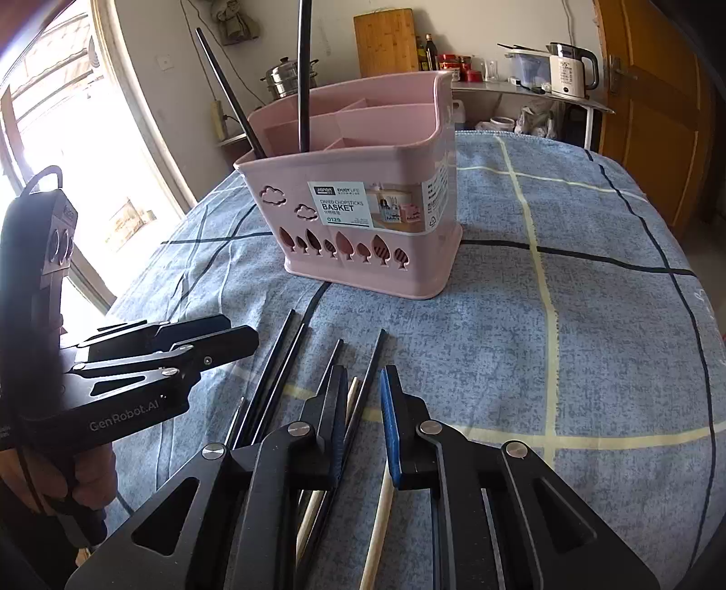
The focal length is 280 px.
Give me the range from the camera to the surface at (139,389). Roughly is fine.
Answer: approximately 0.07m
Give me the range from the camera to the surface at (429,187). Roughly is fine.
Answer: approximately 0.13m
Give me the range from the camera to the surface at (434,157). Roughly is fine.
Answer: approximately 0.12m
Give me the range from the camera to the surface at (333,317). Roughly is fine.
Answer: approximately 0.19m
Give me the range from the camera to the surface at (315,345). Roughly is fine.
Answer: approximately 0.18m
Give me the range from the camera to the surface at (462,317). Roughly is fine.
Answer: approximately 0.17m
